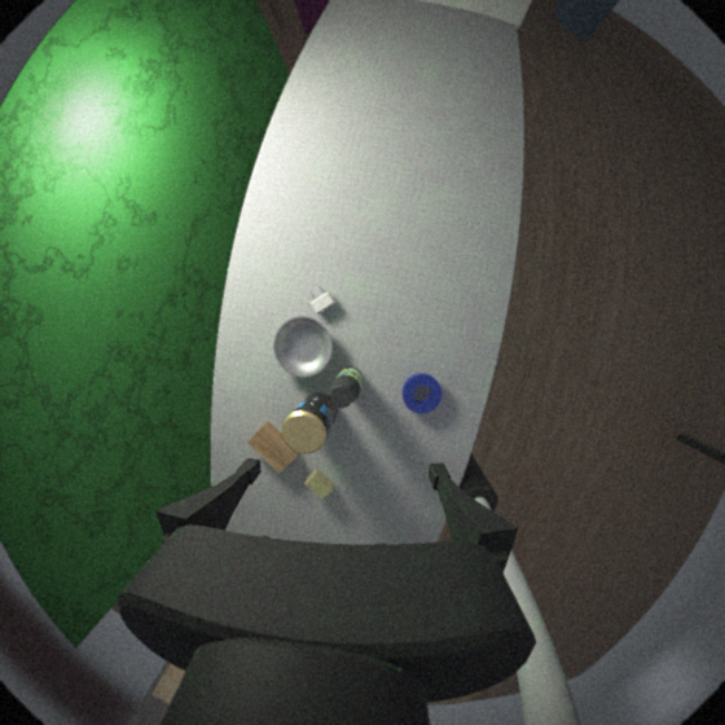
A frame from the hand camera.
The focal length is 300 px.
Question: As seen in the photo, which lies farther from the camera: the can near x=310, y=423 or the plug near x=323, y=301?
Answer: plug

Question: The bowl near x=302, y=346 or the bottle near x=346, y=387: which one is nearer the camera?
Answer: bottle

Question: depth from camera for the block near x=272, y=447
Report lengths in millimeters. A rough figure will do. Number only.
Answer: 516

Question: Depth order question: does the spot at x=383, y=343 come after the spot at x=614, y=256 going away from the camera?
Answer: no

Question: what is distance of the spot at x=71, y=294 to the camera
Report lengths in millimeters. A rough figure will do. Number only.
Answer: 343

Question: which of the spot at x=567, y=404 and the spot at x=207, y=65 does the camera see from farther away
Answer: spot at x=567, y=404

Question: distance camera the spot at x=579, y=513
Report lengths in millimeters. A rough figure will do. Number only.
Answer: 1471

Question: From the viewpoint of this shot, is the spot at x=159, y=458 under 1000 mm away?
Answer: yes

